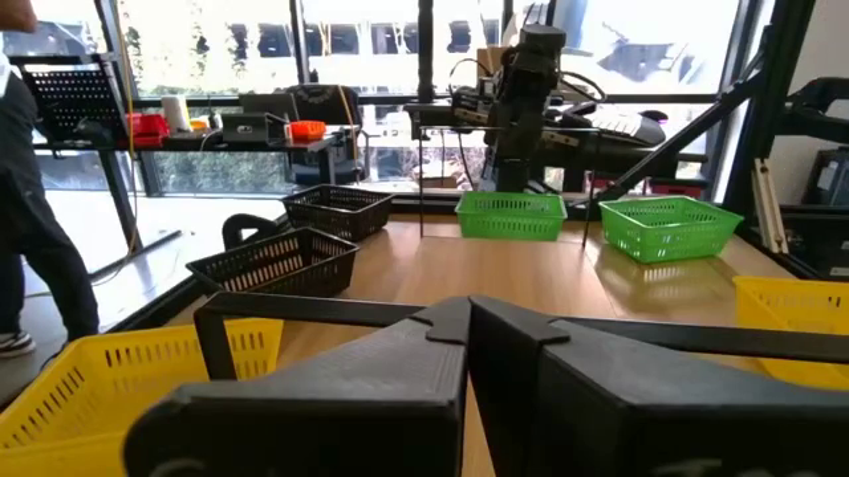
**Question:** What's the fingertip-to-target distance if the target is the yellow basket at (x=116, y=371) in centimetres? No need to be exact.
**Answer:** 35 cm

